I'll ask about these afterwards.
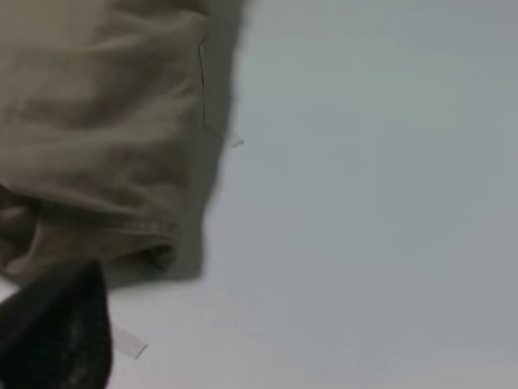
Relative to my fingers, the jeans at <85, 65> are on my left.
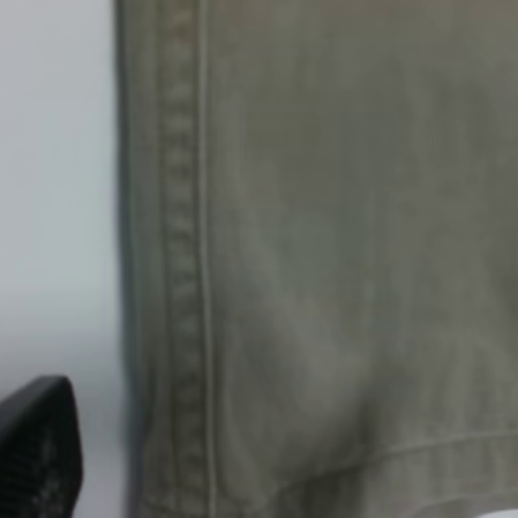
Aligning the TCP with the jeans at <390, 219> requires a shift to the right.
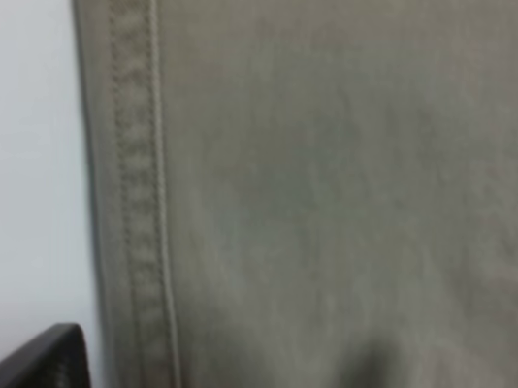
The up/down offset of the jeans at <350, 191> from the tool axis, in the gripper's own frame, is 0.022 meters up.
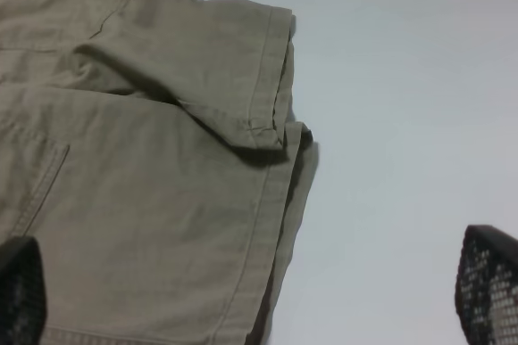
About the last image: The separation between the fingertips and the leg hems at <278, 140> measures 0.322 meters.
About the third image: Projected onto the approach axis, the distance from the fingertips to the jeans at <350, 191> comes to 0.037 meters.
